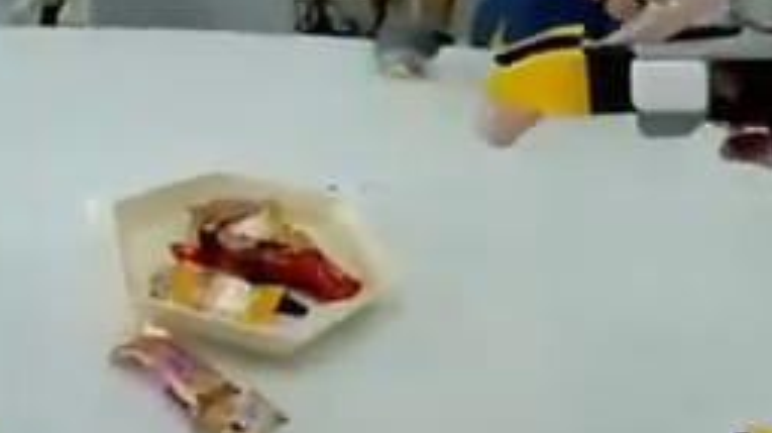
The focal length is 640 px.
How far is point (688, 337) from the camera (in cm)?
49.5
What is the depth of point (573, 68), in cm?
25.7
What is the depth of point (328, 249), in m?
0.519
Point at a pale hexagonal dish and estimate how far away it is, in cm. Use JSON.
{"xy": [149, 219], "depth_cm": 48.7}
